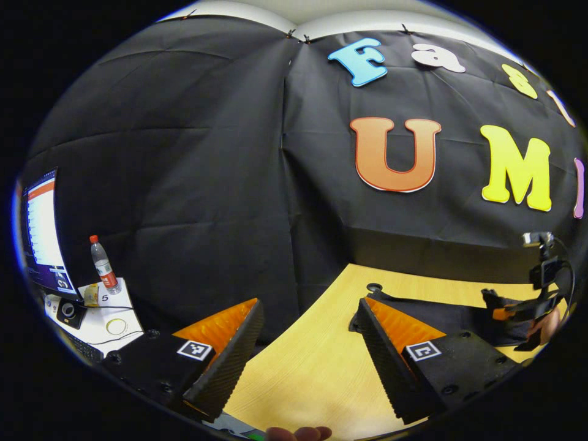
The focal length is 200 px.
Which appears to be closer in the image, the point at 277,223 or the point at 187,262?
the point at 187,262

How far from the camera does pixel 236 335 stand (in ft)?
0.299

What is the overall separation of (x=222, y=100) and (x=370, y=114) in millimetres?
526

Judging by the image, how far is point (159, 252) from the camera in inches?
19.89

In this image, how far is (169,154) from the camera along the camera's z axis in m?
0.484

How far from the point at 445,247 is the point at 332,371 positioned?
52.9 cm

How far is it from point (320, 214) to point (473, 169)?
1.896ft

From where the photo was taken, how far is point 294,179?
74.6 centimetres

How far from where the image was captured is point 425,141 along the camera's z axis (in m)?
0.462

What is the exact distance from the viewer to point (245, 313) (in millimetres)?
121

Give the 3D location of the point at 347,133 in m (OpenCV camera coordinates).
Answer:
(0.184, -0.359, 0.622)

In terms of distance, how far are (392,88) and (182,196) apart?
825 millimetres

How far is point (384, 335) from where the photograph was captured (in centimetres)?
8.3

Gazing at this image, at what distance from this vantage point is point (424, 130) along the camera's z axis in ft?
1.502

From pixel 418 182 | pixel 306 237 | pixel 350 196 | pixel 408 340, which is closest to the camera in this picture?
pixel 408 340

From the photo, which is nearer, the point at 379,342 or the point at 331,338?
the point at 379,342

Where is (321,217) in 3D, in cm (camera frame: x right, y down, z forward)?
(10.4, -1.5, 74.3)

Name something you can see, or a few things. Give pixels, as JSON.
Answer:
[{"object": "white side desk", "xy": [109, 312]}, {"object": "monitor", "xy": [41, 233]}, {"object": "jeans", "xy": [446, 315]}, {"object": "bottle", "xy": [103, 266]}]
